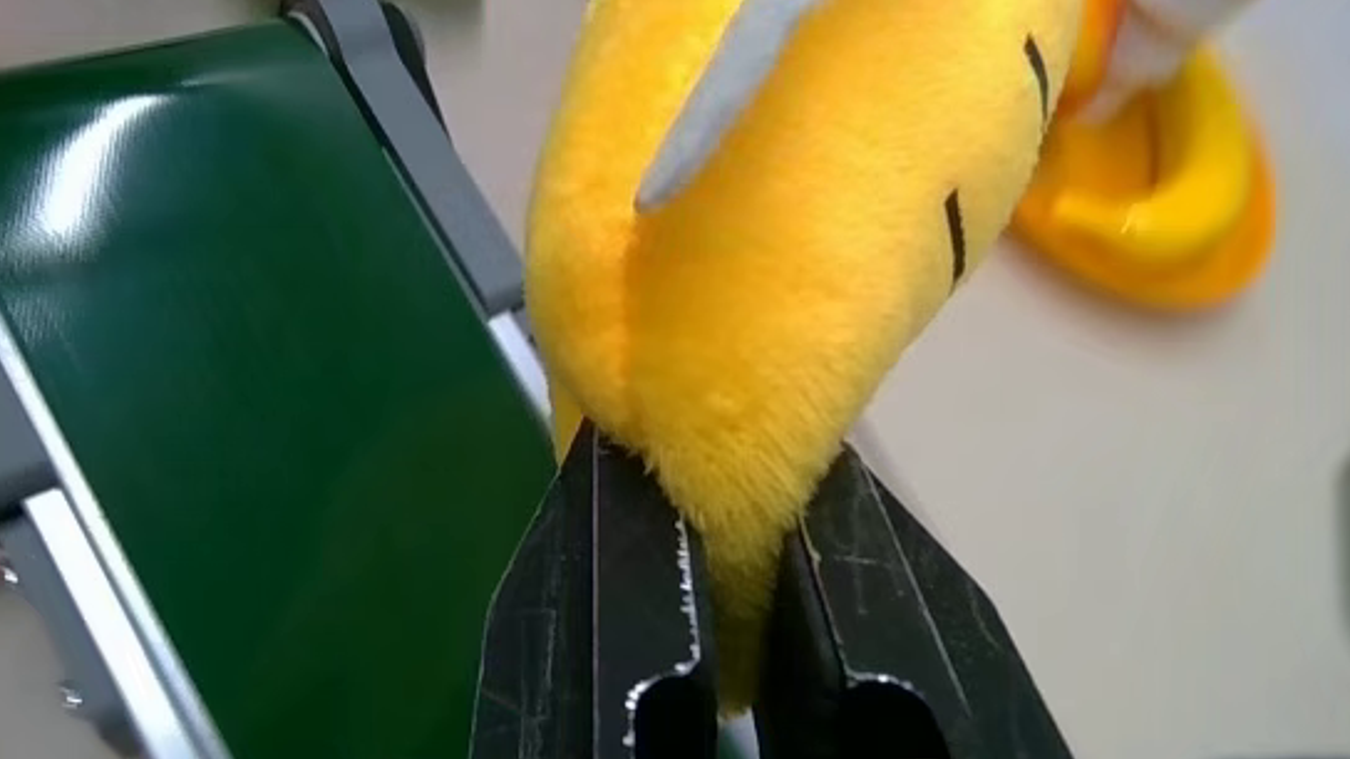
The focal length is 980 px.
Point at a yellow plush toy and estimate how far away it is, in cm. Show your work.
Location: (825, 53)
Edge pixels: (564, 99), (958, 280)
Size in pixels = √((958 - 564)² + (280 - 99)²) = 434 px
Real size ≈ 3.9 cm
Depth = focal length × real size / size in pixels = 980 × 3.9 / 434 = 8.8 cm
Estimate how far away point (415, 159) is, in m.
0.21
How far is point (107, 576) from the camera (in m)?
0.16
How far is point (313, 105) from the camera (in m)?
0.21
